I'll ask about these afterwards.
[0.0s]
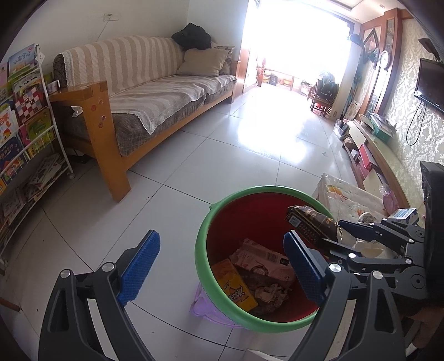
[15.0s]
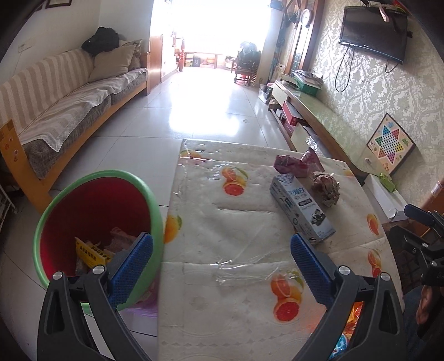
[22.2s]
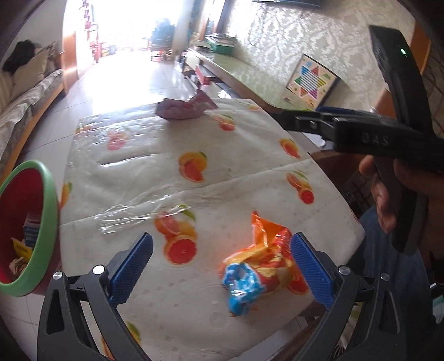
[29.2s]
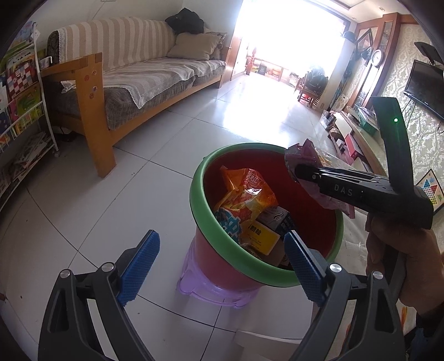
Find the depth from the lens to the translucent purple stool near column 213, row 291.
14.7 inches.
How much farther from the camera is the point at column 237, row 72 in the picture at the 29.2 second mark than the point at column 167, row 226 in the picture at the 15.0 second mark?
92.5 inches.
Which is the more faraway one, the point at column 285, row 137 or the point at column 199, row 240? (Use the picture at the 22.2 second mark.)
The point at column 285, row 137.
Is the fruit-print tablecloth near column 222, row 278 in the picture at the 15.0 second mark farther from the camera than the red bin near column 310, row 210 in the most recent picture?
No.
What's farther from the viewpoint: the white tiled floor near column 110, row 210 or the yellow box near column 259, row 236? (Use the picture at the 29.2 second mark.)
The white tiled floor.
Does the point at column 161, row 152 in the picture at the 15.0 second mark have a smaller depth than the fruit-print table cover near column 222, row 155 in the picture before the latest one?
No.
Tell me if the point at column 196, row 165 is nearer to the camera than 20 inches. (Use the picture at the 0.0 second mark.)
No.
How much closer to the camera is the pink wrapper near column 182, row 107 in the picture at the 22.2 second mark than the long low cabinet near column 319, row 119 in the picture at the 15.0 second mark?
21.9 inches.
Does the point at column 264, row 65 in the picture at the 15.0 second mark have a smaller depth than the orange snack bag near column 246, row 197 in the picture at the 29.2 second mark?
No.
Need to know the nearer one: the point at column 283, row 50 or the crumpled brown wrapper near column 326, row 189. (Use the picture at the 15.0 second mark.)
The crumpled brown wrapper near column 326, row 189.
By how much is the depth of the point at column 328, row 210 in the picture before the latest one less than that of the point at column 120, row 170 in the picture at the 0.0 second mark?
16.9 inches.
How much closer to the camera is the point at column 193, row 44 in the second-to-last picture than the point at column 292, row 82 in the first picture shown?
94.7 inches.
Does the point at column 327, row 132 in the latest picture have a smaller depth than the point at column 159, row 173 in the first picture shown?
No.
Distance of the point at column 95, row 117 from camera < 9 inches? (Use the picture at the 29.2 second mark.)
No.
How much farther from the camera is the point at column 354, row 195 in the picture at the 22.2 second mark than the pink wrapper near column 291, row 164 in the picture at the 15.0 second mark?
13.6 inches.
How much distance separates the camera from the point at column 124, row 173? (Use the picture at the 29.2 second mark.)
30.0 inches.
